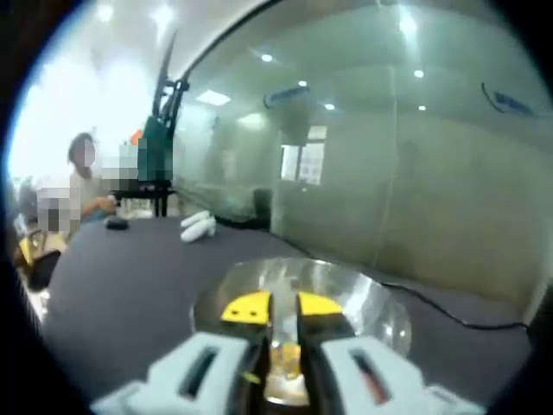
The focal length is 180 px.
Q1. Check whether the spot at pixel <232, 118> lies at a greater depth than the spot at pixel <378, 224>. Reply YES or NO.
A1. YES

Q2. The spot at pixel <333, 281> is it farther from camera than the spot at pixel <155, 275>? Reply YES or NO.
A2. NO

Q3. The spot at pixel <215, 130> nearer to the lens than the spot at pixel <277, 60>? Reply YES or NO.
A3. NO

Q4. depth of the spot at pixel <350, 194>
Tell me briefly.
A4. Looks like 49.7 cm.

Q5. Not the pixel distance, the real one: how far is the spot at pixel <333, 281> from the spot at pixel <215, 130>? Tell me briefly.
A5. Roughly 110.5 cm in a straight line.

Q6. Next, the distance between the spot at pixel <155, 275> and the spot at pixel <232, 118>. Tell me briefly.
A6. Straight line: 86.5 cm.

